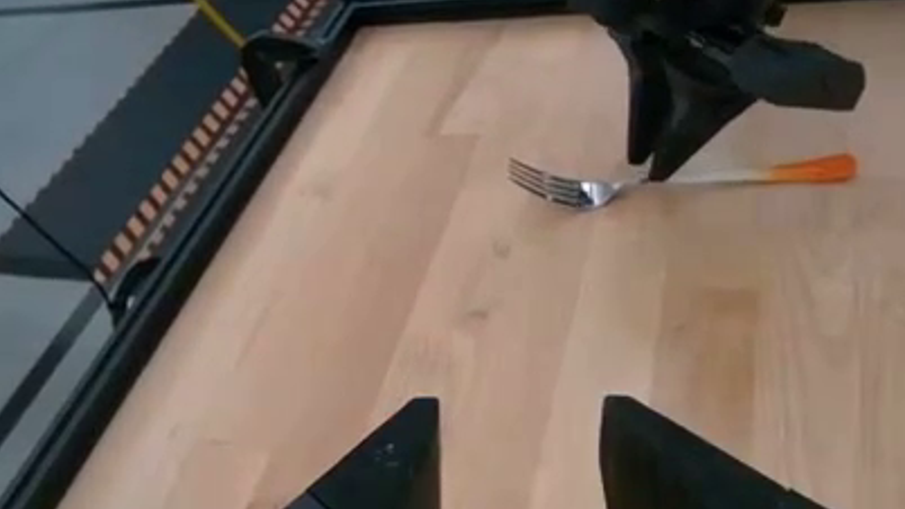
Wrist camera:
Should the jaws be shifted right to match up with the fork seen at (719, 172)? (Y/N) Y
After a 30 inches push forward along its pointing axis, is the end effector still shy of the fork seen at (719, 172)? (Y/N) N
